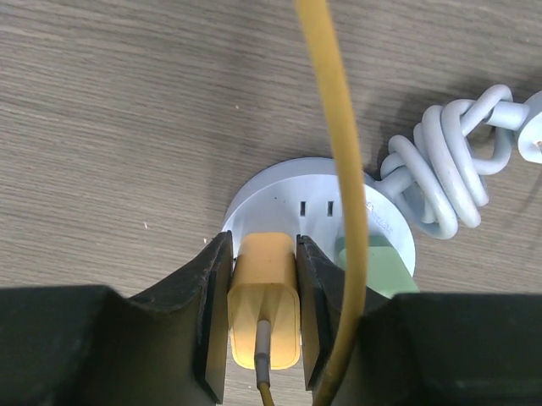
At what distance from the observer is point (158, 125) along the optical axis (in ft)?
0.547

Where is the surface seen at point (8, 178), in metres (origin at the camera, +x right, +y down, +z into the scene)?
(-0.143, -0.013, 0.178)

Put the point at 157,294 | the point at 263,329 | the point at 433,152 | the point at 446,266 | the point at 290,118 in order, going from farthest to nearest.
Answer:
1. the point at 446,266
2. the point at 290,118
3. the point at 433,152
4. the point at 263,329
5. the point at 157,294

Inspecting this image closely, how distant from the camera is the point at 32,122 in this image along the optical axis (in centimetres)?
16.6

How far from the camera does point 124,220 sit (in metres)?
0.188

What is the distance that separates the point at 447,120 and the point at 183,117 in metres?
0.121

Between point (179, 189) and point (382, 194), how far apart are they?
4.12 inches

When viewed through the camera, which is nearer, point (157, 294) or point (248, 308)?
point (157, 294)

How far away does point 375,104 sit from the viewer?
16.3cm

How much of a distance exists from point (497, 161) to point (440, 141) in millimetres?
41

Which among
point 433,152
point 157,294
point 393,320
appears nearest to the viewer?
point 393,320

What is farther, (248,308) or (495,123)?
(495,123)

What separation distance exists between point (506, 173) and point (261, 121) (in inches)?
5.28

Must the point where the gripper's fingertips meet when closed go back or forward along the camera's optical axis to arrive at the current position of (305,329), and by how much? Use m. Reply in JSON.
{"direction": "back", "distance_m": 0.033}

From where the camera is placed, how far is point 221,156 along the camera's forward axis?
0.173 meters

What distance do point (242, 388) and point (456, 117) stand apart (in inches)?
8.86

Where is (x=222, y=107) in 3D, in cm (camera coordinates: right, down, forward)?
(-2.5, -4.7, 16.3)

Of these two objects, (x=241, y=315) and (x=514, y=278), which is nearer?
(x=241, y=315)

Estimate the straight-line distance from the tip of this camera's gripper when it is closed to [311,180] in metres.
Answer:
0.035

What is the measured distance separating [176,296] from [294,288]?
5.0cm

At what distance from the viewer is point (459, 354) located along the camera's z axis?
0.099 ft

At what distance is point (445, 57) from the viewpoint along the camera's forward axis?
6.06 inches

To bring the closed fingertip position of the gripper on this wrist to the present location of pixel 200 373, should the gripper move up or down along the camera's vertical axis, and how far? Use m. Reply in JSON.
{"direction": "down", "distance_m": 0.027}

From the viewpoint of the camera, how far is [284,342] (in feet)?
0.403

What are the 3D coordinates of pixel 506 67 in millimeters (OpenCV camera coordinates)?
(111, -64, 156)

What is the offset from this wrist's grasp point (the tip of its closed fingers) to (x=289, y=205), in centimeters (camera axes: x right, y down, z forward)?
(1.1, -1.7, 0.3)

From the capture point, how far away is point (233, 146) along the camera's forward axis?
0.561ft
